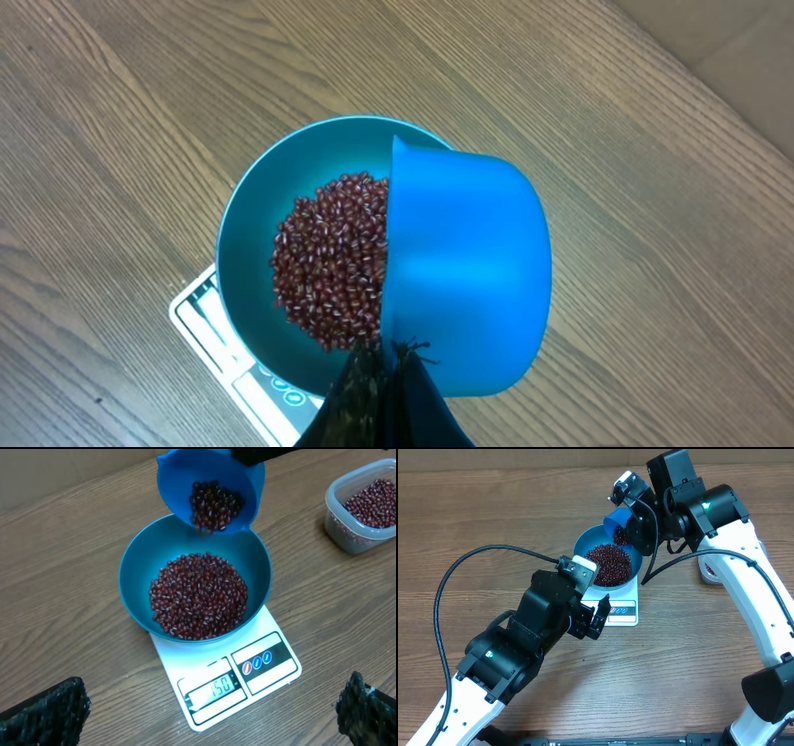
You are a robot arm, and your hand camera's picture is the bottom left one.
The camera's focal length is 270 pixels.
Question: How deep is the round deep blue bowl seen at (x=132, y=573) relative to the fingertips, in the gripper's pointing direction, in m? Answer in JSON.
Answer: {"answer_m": 0.225}

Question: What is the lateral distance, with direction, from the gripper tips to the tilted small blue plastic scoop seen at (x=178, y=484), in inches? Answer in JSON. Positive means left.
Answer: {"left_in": 1.3}

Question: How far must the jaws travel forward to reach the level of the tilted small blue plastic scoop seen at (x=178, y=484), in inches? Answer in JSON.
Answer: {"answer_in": 7.0}

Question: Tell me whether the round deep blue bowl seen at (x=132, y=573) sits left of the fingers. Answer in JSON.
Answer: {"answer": true}

